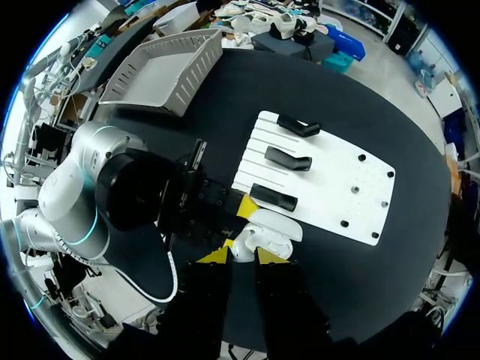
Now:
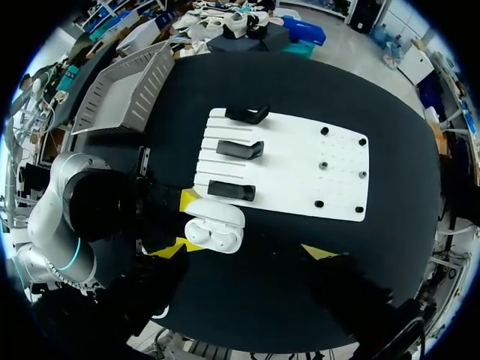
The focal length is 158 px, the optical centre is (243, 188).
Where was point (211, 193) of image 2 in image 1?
[253, 195]
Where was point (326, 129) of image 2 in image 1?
[364, 156]
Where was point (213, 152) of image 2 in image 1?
[259, 155]
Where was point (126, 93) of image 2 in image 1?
[167, 73]
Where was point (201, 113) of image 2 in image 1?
[248, 112]
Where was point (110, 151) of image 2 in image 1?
[140, 127]
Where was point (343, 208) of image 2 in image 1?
[363, 231]
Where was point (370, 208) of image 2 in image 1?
[384, 235]
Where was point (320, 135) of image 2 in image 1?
[357, 160]
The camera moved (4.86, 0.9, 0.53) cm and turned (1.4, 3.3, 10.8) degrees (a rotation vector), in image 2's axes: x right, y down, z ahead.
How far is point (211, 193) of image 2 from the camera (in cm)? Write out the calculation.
Match in image 1: (253, 195)
Lens distortion: small
Corrected for the turn = (253, 195) rotated by (-1.4, -3.3, -10.8) degrees = (245, 198)
Parallax in x = 245 - 211 = 34 px
Pixels from centre = 245 - 243 = 2 px
Depth = (focal length × move right - pixels from centre × move ahead) / parallax = (158 × 4.86 - 2 × 0.53) / 34 = (767.88 - 1.06) / 34 = 766.82 / 34 = 22.6 cm
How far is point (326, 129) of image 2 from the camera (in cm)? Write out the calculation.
Match in image 1: (364, 156)
Lens distortion: too large to triangulate
Estimated depth ≈ 21.8 cm
